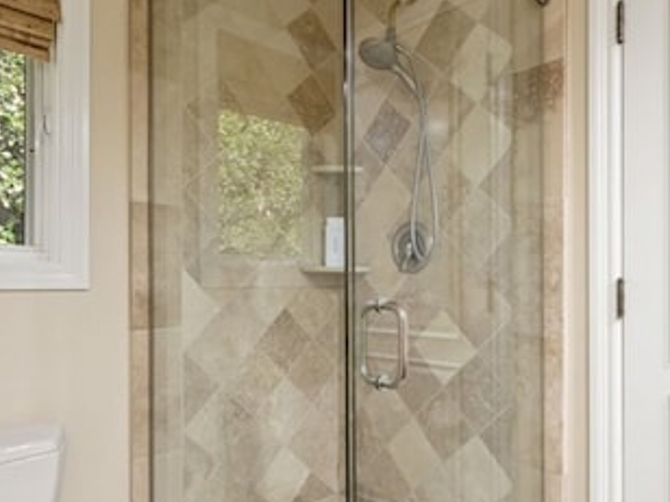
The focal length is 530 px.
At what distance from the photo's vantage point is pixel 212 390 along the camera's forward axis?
168 centimetres

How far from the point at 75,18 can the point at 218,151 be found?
0.55m

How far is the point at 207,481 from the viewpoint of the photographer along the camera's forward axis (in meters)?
1.66

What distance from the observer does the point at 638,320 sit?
1.39m

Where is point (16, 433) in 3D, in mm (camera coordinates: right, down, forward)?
(-799, 466, 1352)

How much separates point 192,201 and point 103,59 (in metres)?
0.51

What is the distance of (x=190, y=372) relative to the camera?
1.67 m

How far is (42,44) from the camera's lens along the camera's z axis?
5.17 feet

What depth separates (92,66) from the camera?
1672 mm

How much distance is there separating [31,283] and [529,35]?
161 cm

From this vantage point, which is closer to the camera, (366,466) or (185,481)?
(366,466)

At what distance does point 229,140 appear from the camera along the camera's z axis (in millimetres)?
1685

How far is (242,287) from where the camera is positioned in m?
1.71

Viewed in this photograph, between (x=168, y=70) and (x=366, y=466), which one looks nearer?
(x=366, y=466)

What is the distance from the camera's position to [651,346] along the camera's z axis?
53.5 inches

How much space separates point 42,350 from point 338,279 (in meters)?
0.86

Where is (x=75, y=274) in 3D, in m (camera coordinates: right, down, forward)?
(-0.75, 0.08, 1.59)

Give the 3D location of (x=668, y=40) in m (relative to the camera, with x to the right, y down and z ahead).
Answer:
(0.86, -0.54, 1.36)

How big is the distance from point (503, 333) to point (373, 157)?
2.18 ft

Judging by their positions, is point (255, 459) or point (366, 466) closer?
point (366, 466)

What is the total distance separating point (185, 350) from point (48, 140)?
73 cm
